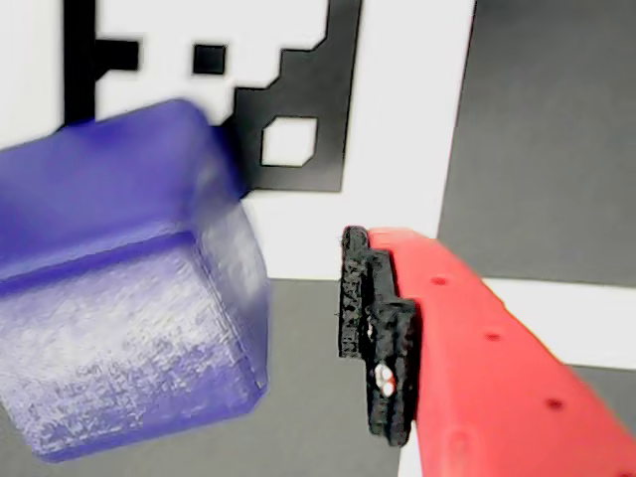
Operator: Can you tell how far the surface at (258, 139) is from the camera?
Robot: ~13.6 centimetres.
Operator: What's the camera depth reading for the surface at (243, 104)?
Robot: ~13.3 centimetres.
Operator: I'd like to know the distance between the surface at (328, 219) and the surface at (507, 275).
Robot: ~4.8 centimetres.
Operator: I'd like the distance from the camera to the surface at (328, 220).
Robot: ~14.3 centimetres.
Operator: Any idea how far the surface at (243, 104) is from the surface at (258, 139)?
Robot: ~0.8 centimetres.
